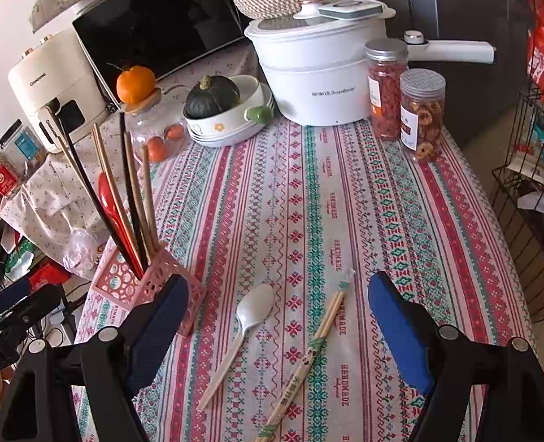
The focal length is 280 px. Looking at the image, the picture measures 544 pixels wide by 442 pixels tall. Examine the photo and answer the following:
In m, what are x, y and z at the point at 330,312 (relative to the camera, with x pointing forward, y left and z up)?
(0.262, -0.058, -0.092)

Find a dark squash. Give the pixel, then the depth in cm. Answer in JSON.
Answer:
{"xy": [221, 107], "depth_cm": 43.2}

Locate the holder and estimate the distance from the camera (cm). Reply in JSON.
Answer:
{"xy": [148, 288], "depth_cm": 23.5}

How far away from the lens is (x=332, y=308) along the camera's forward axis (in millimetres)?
265

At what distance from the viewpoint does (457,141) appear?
62.7 centimetres

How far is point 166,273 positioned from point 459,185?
14.24 inches

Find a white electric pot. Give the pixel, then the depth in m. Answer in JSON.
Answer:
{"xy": [315, 80], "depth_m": 0.352}

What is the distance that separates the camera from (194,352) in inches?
10.83

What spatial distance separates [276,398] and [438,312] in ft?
0.58

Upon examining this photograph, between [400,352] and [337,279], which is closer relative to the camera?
[400,352]

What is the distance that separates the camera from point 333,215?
33.4cm

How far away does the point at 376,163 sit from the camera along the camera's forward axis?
362mm

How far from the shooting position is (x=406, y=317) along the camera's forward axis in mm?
83

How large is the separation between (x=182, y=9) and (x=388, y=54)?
46.1 cm

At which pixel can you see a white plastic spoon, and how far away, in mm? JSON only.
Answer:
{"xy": [239, 340], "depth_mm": 270}

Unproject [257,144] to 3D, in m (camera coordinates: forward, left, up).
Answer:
(0.462, 0.026, 0.131)

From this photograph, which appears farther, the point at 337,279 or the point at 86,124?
the point at 86,124

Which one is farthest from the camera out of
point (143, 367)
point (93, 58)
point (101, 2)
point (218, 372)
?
point (93, 58)

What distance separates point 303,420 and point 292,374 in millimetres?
48

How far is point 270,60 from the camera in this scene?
36.5 cm

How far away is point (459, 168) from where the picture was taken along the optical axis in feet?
1.02
